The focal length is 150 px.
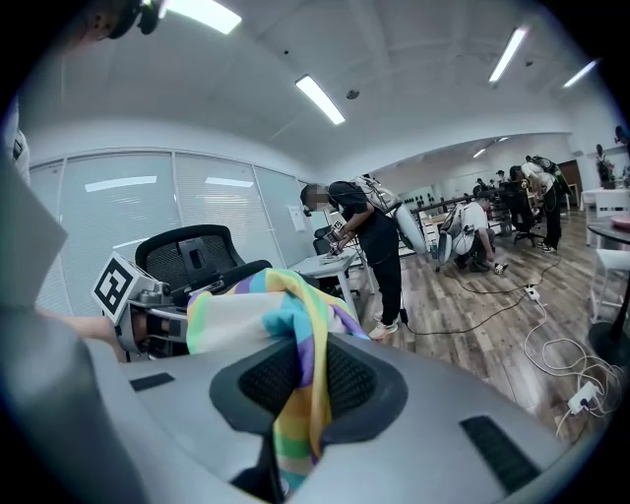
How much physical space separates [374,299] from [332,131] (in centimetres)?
364.2

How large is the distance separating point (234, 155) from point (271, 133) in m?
1.232

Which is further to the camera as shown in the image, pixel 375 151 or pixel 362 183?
pixel 375 151

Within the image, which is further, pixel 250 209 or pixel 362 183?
pixel 250 209

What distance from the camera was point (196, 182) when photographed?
117.1 cm

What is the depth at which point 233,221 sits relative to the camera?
149.7 centimetres

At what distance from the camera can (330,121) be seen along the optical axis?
8.232 feet

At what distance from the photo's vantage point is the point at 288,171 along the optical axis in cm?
257.0

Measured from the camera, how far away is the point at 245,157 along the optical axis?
176.4 centimetres

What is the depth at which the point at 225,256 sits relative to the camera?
431mm

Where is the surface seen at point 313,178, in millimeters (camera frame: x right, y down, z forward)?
(-39, -1911, 3396)

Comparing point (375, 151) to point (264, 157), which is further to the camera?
point (375, 151)

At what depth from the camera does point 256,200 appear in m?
1.822

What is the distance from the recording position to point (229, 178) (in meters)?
1.515

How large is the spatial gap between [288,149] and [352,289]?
3.045m

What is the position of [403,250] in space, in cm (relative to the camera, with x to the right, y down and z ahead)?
(205.9, -14.8, 319.9)

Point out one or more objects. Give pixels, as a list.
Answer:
- striped cloth (269, 307)

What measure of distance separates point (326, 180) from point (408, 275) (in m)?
2.901
